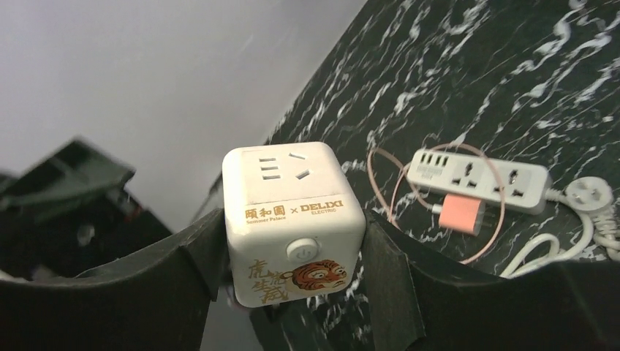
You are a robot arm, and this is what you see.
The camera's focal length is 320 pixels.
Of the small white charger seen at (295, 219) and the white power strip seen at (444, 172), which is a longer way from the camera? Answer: The white power strip.
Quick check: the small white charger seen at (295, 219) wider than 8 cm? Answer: No.
